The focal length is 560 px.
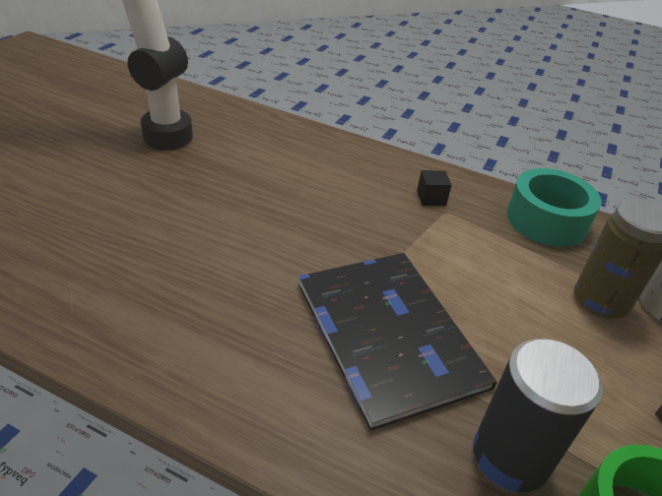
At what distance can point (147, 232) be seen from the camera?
0.669 m

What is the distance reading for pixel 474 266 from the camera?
66.4 cm

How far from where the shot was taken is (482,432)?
1.501ft

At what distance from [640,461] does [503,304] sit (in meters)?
0.215

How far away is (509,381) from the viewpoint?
40.4 cm

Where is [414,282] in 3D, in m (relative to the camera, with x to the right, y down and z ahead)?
(0.091, 0.038, 0.617)

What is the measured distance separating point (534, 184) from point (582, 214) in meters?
0.088

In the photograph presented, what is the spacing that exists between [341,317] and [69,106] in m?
0.591

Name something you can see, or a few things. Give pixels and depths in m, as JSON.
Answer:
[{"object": "can", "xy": [535, 413], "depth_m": 0.390}, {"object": "book", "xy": [393, 340], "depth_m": 0.553}, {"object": "block", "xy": [433, 188], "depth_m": 0.733}]

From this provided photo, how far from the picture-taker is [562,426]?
38.9 centimetres

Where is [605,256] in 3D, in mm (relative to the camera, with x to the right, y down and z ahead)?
(282, 9, 574)

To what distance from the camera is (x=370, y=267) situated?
0.631 m

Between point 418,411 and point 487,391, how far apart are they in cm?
7.3

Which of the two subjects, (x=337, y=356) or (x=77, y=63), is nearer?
(x=337, y=356)

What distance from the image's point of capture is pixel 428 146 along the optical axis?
2577 mm

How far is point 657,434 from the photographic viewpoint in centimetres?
50.7
